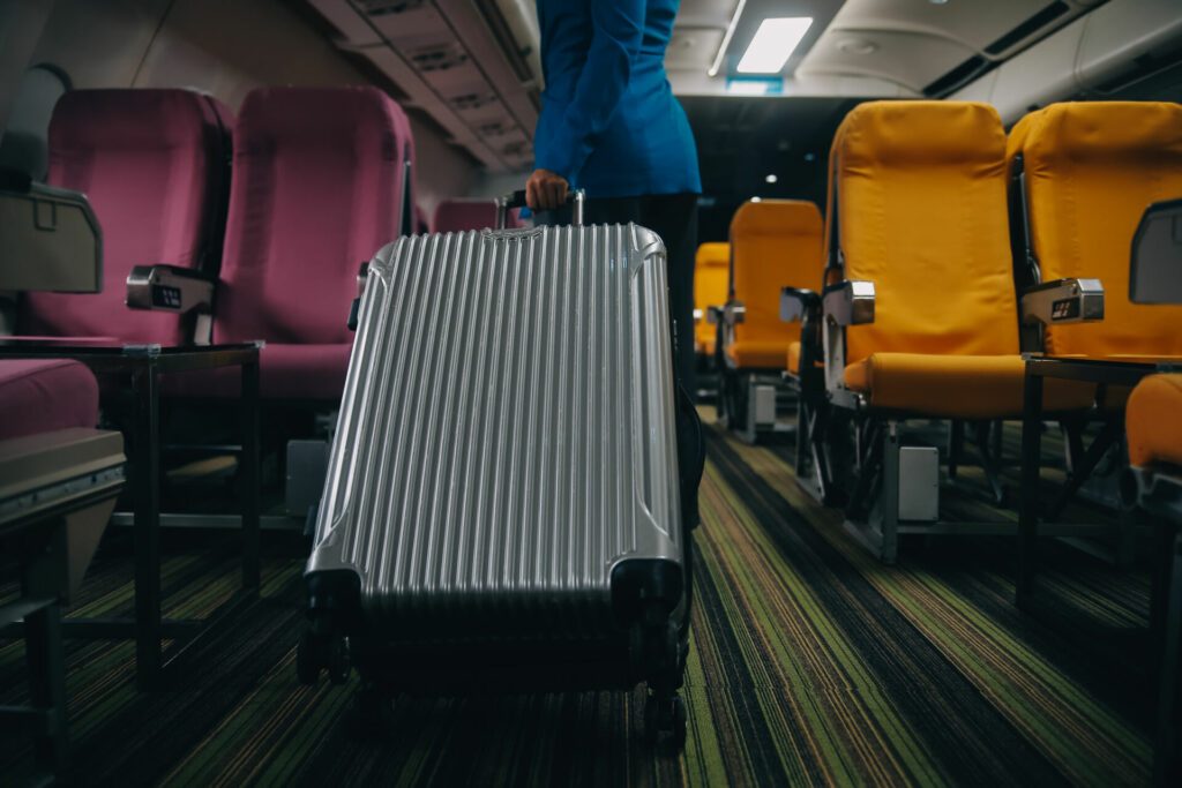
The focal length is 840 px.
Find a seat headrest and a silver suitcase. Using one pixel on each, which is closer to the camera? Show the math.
Seat headrest: pixel (319, 115), depth ≈ 214.0 cm
Silver suitcase: pixel (510, 472), depth ≈ 116.0 cm
Comparison: 116.0 < 214.0
Closer: silver suitcase
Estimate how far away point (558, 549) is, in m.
1.102
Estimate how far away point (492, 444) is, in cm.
117.7
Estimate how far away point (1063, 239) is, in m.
2.138
